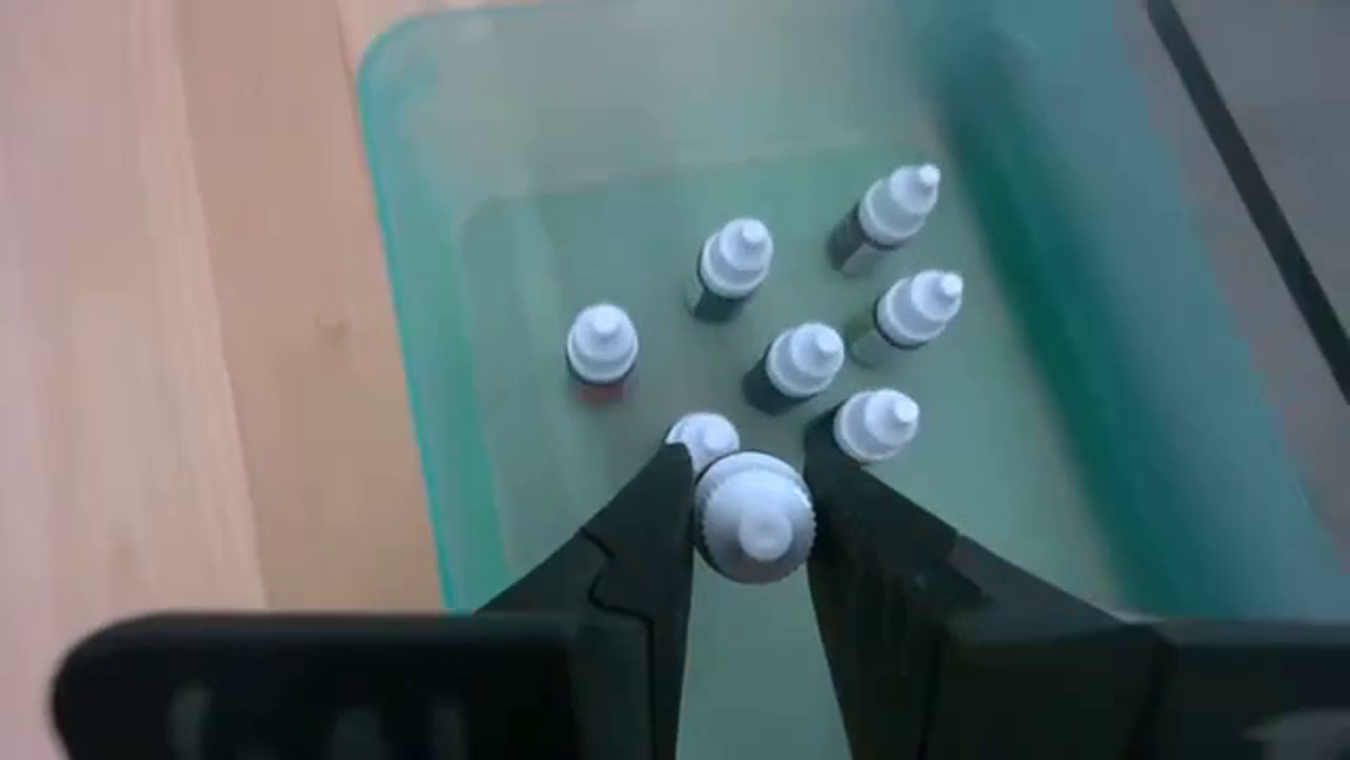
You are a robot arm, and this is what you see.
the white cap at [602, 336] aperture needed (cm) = 1.6
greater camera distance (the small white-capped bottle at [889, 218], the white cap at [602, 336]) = small white-capped bottle
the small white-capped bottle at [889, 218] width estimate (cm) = 1.7
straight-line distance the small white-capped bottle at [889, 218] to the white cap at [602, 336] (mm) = 89
